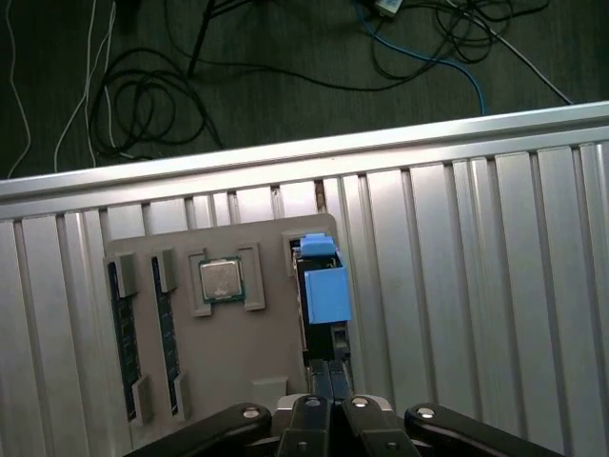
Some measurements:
sensor-to-grey parts tray at (262, 353) distance (m)	0.338
the point at (29, 156) depth (m)	1.203
d(the disk at (325, 287), the grey parts tray at (262, 353)) (m)	0.181
dist the processor chip at (221, 278) to the point at (257, 373) (m)	0.094
farther target (the disk at (325, 287), the processor chip at (221, 278))	processor chip
camera-to-point at (244, 219) distance (m)	0.344
distance camera to the point at (206, 262) (m)	0.325
